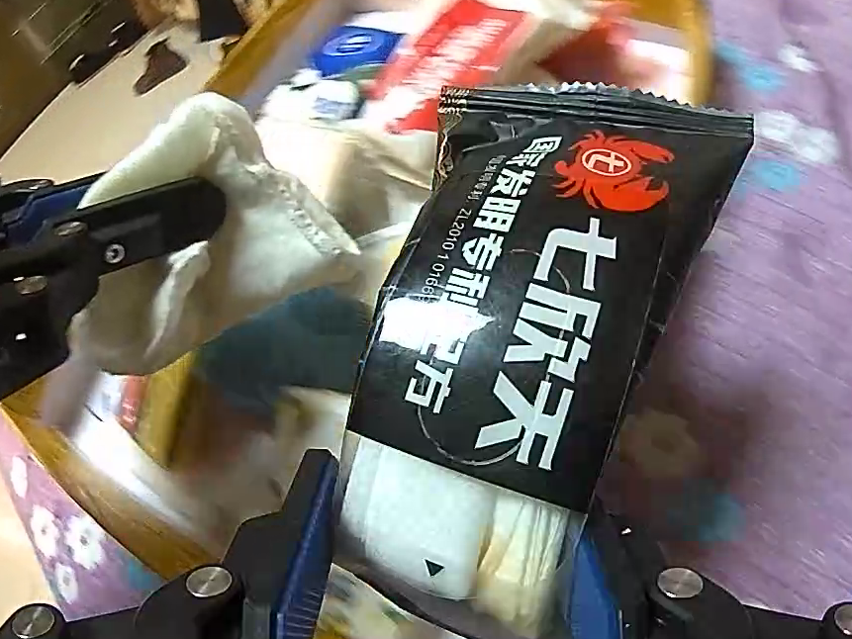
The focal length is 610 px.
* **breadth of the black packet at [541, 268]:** 5.2cm.
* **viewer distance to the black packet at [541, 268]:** 10.7cm.
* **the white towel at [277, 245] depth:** 16.9cm.
